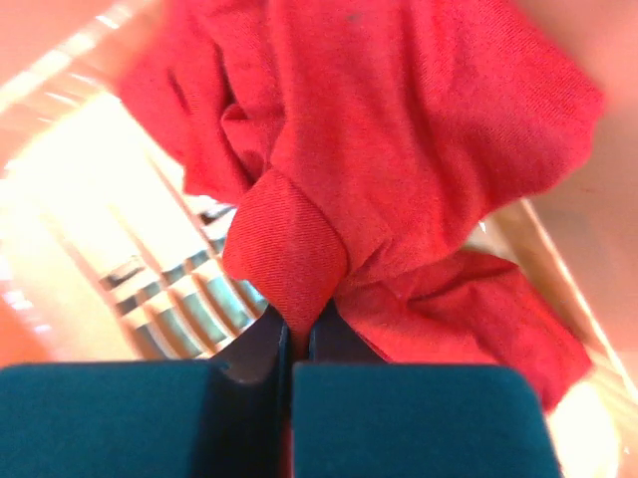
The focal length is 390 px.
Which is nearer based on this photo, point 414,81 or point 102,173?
point 414,81

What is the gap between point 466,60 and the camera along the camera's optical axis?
0.448ft

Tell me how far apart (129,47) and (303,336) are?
5.86 inches

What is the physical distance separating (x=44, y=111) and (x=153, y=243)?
77mm

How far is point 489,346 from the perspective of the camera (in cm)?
18.2

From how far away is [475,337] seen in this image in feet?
0.584

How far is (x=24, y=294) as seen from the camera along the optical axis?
20.7cm

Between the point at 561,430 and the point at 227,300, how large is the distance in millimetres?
202

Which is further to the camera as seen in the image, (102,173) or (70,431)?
(102,173)

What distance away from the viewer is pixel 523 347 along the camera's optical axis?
183 mm

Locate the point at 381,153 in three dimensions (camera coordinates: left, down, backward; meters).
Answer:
(-0.021, -0.031, -0.140)

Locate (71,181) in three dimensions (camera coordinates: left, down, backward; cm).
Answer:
(12.8, -3.0, -19.8)

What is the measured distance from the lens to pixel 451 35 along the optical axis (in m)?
0.136

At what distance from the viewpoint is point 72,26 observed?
0.495ft

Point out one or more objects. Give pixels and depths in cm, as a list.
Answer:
- red tee (399, 149): 14.2 cm

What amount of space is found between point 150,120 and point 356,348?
6.06 inches

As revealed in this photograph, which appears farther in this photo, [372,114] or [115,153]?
[115,153]

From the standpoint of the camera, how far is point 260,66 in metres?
0.148
